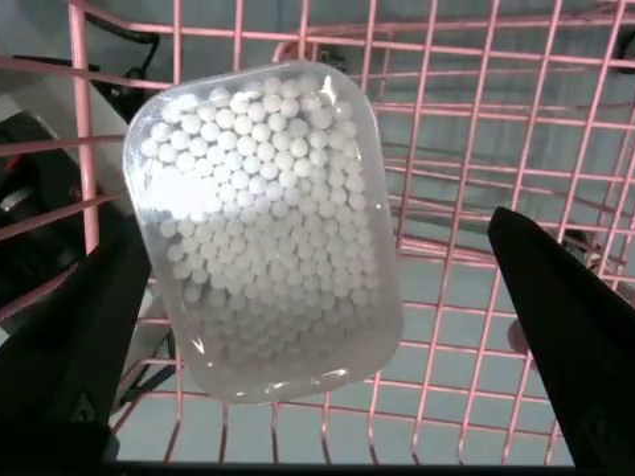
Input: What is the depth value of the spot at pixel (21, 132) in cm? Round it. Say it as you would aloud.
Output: Sixty centimetres
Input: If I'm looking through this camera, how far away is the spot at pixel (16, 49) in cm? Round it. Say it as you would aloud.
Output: Seventy-six centimetres
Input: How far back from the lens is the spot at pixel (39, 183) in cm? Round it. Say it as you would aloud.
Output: Sixty-two centimetres
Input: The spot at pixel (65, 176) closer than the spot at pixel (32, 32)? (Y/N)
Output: Y
